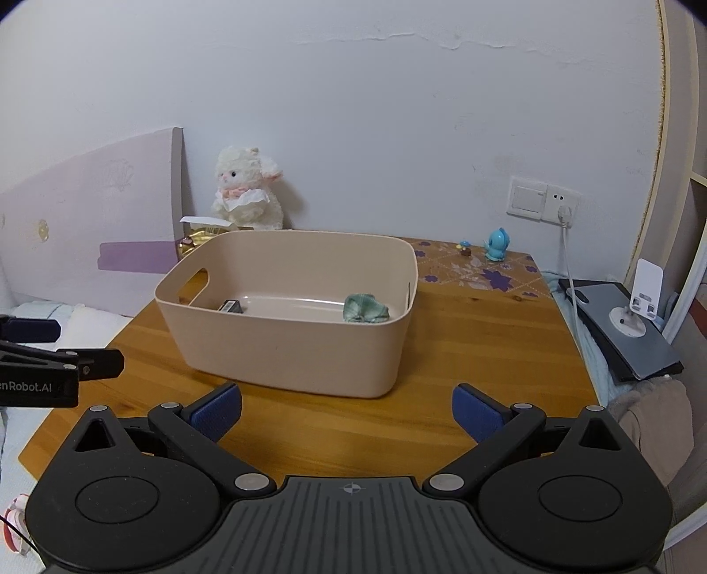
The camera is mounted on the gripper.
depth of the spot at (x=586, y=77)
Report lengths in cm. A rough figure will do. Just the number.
43
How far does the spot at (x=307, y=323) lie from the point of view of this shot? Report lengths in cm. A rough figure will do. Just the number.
29
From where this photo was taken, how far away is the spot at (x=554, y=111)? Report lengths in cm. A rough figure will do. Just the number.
50
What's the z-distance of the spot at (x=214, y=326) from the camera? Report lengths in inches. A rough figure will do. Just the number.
12
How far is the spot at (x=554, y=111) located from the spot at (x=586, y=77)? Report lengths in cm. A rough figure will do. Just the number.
13
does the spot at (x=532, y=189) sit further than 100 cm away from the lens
Nope.
